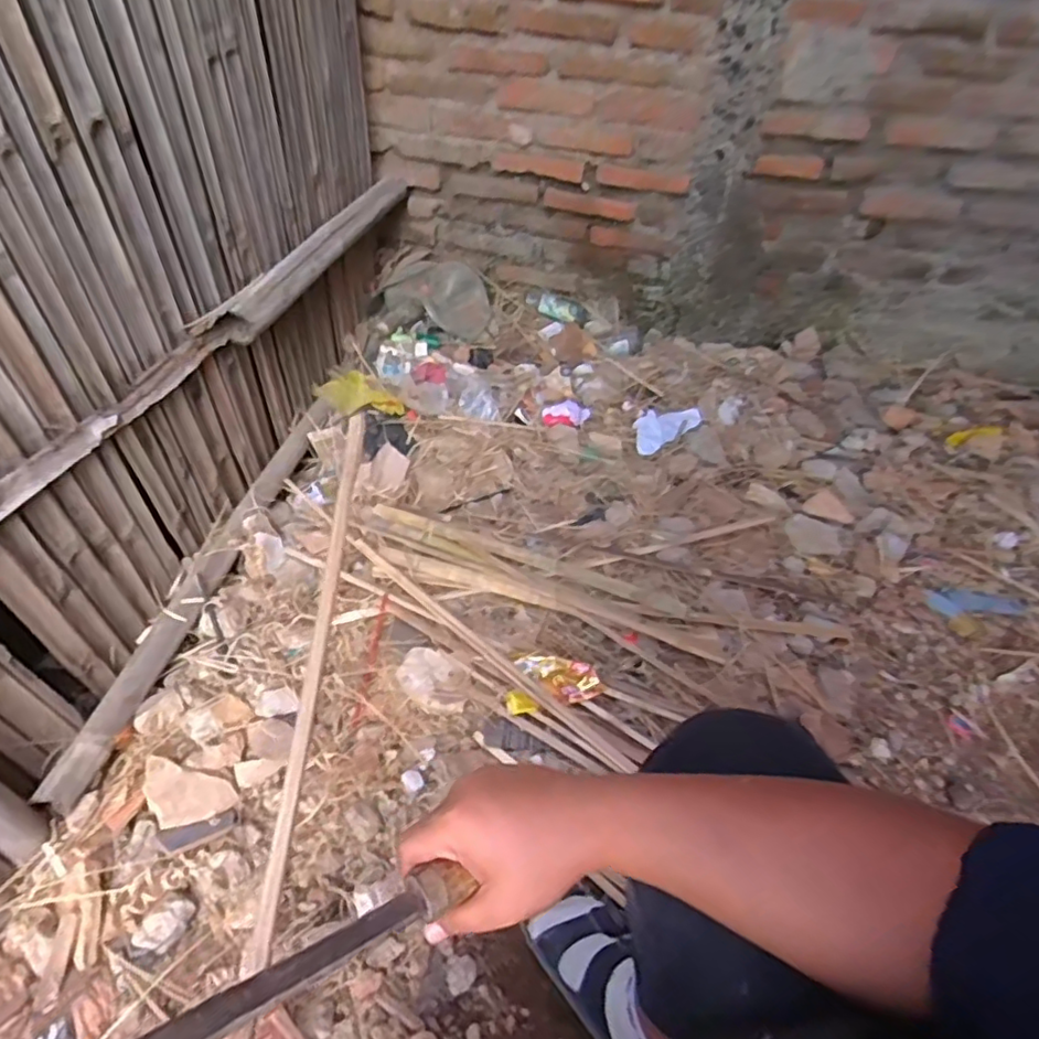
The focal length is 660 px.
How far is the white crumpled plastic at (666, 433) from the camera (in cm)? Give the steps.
Endpoints: (636, 449), (699, 410)
Actual size ≈ 16.0 cm
Apparent size = √((699 - 636)² + (449 - 410)²) = 74 px
Distance = focal length × actual size / apparent size = 660 × 16.0 / 74 = 142.7 cm
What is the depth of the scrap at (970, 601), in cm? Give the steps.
Endpoints: (927, 605), (1020, 602)
Actual size ≈ 16.4 cm
Apparent size = √((1020 - 927)² + (605 - 602)²) = 93 px
Distance = focal length × actual size / apparent size = 660 × 16.4 / 93 = 116.4 cm
